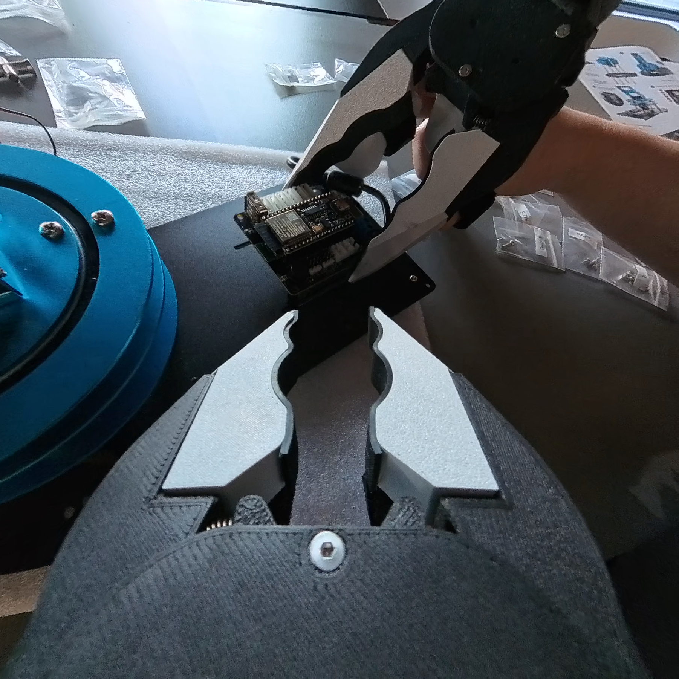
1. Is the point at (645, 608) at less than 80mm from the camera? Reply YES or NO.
NO.
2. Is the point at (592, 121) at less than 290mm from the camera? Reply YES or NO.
YES.
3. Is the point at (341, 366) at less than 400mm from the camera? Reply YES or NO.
YES.
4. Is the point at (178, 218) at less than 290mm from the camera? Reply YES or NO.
YES.
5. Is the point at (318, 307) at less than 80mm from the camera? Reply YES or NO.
NO.
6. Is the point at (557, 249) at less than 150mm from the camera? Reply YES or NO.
NO.
